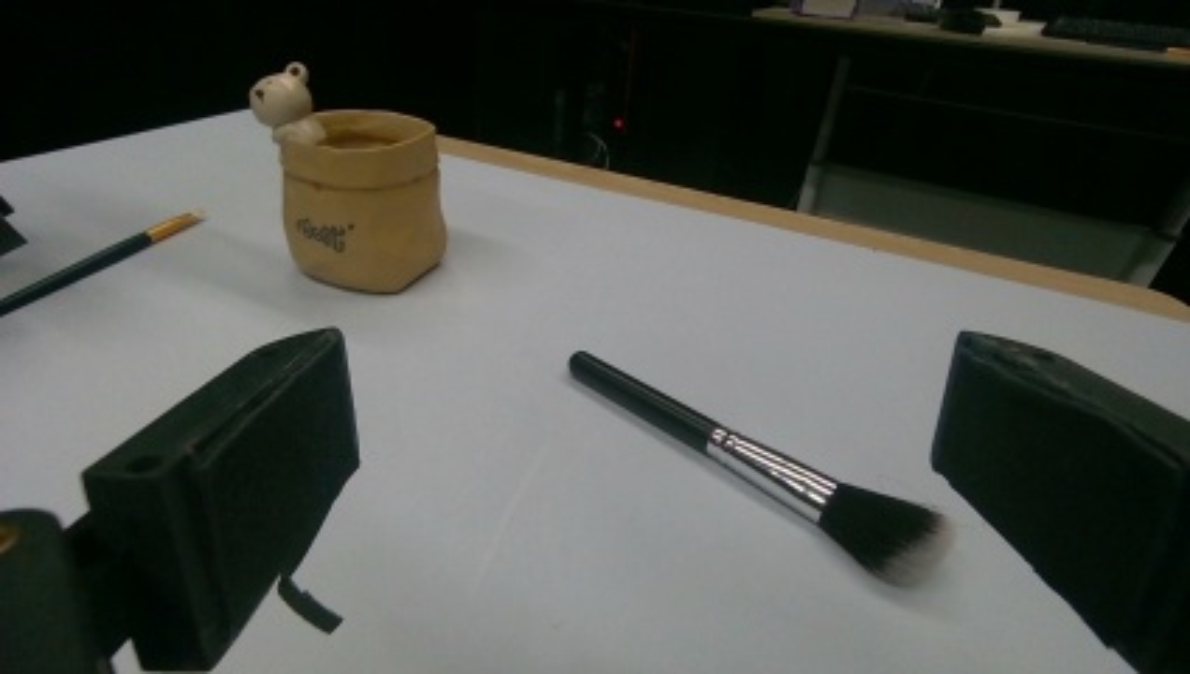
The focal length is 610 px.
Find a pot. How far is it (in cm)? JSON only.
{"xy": [363, 206], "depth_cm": 29.3}
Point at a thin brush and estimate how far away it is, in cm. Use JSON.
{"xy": [99, 259], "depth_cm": 33.1}
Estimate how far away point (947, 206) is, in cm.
148.1
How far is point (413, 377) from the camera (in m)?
0.26
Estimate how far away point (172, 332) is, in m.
0.28
